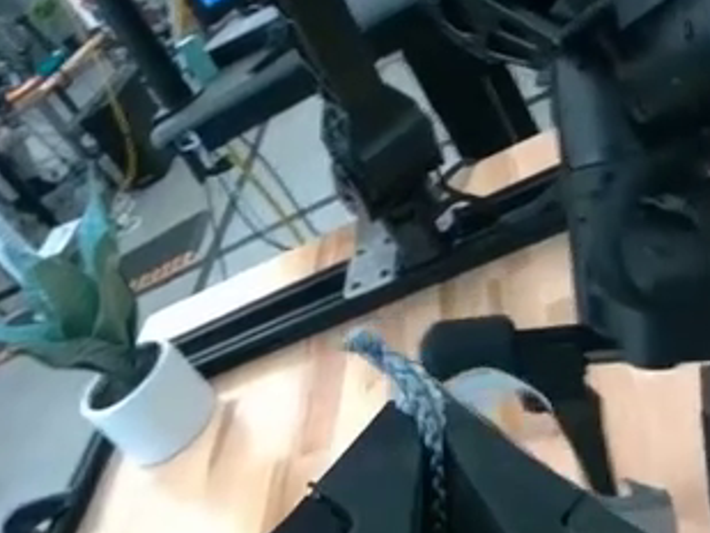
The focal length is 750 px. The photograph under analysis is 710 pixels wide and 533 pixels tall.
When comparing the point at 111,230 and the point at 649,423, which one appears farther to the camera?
the point at 111,230

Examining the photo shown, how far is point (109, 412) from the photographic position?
0.630 m

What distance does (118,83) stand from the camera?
13.130ft

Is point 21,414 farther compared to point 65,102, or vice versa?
point 65,102

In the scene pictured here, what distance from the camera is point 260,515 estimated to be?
540 mm

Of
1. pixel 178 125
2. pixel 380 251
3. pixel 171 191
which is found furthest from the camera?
pixel 171 191

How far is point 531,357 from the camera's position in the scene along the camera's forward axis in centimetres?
28.2

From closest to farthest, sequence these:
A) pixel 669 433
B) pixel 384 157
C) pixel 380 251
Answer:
pixel 669 433, pixel 384 157, pixel 380 251

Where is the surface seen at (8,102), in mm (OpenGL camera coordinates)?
(-1812, 854, -3914)

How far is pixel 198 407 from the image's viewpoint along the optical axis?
0.671 meters

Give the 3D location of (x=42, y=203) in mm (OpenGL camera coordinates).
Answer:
(-1683, 336, -4018)

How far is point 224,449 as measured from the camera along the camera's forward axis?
63.0 cm

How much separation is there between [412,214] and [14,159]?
3.878 meters

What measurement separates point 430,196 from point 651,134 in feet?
1.228

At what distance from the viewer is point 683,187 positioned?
10.51 inches

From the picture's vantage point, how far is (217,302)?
0.852 m

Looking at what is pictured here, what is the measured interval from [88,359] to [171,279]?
102.50 inches

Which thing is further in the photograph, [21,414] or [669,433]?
[21,414]

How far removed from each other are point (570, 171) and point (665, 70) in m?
0.060

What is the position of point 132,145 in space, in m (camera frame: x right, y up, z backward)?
(-1.217, 0.653, -4.093)

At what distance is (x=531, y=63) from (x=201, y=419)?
0.490 m

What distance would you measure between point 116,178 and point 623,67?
4141mm

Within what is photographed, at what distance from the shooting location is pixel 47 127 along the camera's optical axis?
405.5 cm
